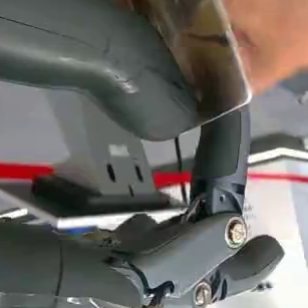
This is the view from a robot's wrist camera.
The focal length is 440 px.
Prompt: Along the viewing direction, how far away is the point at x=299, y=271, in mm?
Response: I'd say 4593 millimeters.

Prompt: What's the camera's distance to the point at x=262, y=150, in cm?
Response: Depth: 516.3 centimeters.

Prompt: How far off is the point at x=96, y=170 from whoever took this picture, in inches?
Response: The point at x=96, y=170 sits about 42.1 inches away.

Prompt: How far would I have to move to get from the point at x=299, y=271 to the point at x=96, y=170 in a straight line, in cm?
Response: Roughly 410.6 centimeters in a straight line.

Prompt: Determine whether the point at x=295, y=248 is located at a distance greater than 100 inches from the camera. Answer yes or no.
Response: Yes.

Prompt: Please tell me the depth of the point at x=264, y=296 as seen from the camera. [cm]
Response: Somewhere near 480.5 centimeters.

